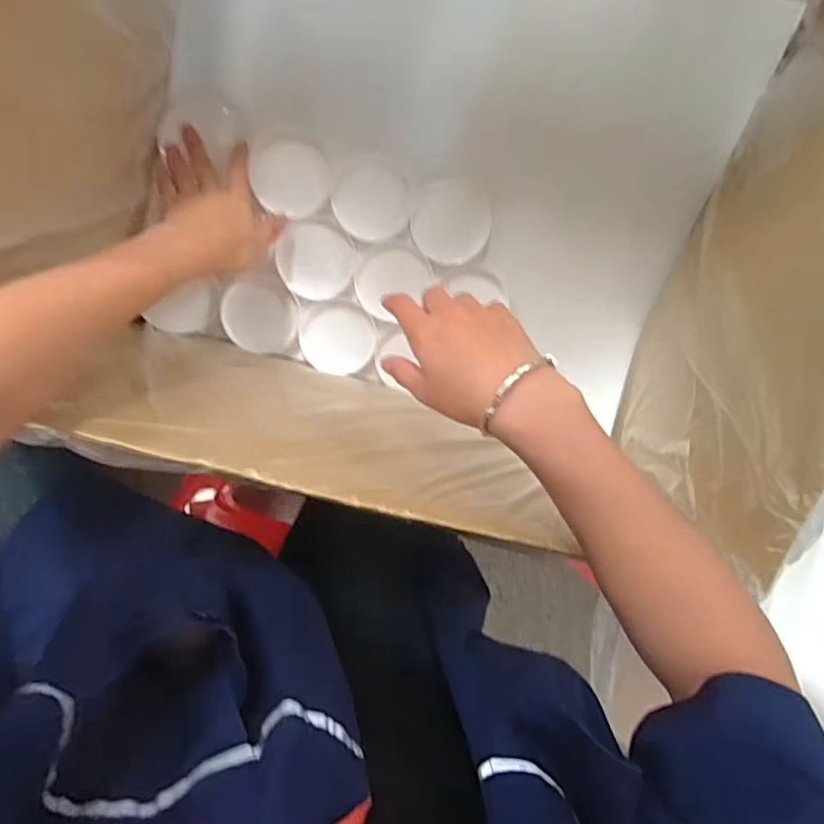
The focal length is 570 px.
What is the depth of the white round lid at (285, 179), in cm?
54.3
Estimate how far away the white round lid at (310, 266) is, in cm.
56.3
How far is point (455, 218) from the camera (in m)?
0.550
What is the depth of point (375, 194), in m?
0.544
